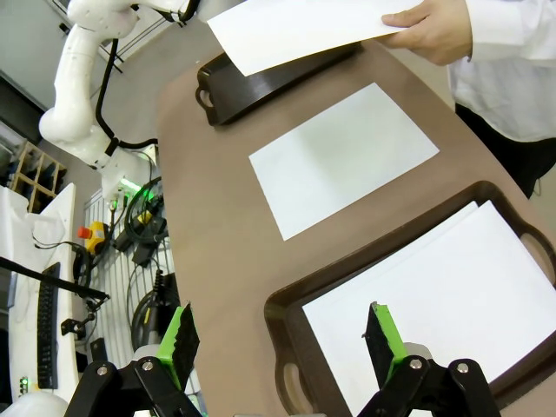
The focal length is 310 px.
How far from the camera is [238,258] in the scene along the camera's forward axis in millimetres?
534

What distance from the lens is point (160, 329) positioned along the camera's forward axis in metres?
0.683

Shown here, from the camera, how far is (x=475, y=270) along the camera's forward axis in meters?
0.361

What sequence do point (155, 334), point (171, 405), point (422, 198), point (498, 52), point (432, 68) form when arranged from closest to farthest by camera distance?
point (171, 405) < point (498, 52) < point (422, 198) < point (155, 334) < point (432, 68)

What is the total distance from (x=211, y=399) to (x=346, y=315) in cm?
25.8

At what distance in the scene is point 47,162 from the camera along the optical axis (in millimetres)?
2926

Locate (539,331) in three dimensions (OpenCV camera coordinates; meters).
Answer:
(0.337, 0.148, 0.286)

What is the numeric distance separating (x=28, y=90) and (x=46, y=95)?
339 millimetres

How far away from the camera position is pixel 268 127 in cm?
63.7

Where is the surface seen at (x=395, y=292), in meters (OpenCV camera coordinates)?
(0.157, 0.101, 0.399)

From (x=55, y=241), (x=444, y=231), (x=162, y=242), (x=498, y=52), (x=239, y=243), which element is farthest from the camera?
(x=55, y=241)

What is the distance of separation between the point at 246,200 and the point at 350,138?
8.72 inches

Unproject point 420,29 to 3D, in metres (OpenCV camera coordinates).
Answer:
(0.149, -0.201, 0.268)

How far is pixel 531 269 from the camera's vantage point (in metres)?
0.322

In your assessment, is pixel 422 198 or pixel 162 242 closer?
pixel 422 198

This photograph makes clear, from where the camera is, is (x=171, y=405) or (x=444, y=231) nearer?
(x=171, y=405)

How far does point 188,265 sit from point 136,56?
14.213 feet

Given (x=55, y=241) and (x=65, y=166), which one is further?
(x=65, y=166)

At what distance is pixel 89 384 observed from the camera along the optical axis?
7.4 cm

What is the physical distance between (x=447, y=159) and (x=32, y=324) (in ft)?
4.473

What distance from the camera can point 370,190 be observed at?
48.4 centimetres

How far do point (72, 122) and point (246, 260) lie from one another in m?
0.577

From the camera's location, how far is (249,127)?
65.9cm
